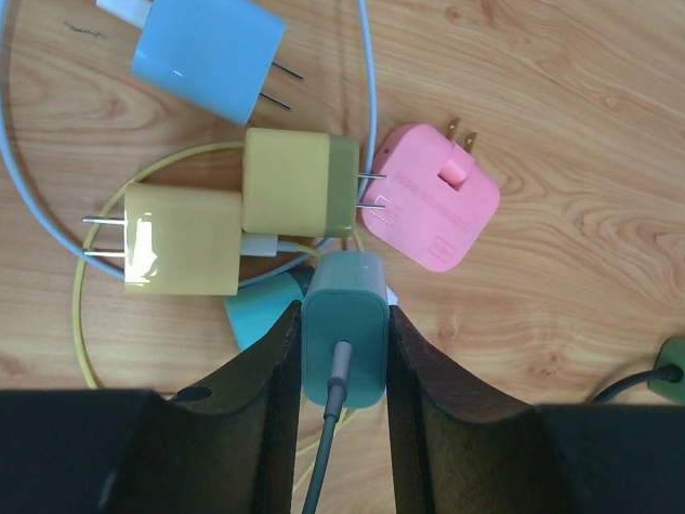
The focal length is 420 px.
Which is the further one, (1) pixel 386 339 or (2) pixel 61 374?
(2) pixel 61 374

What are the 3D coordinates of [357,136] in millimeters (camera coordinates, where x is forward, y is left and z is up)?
(199, -7, 56)

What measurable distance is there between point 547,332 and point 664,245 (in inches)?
4.34

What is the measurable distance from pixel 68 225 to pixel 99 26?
0.250 ft

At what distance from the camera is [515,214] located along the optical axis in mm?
240

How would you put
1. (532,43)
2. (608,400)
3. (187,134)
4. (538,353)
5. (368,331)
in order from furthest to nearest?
(608,400) → (538,353) → (532,43) → (187,134) → (368,331)

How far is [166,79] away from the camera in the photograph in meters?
0.145

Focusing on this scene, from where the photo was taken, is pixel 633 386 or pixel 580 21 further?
pixel 633 386

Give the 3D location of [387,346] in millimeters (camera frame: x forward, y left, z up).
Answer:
(115, -12, -25)

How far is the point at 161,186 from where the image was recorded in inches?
6.32

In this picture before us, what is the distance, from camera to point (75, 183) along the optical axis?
16.6 centimetres

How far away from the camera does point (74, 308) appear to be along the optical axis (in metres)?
0.176

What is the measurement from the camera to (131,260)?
15.5 cm

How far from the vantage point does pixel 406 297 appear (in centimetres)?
22.9

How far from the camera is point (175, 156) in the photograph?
0.567 feet

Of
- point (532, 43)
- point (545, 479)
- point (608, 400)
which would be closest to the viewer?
point (545, 479)

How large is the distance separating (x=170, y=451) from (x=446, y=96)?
0.210 metres

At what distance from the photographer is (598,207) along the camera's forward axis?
25.9 cm

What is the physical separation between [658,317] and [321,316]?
0.306 m

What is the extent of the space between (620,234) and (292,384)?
274 millimetres

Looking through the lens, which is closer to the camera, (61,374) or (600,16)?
(61,374)

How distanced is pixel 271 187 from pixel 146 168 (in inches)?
2.13

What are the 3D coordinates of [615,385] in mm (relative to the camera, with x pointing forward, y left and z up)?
(296, -196, -93)
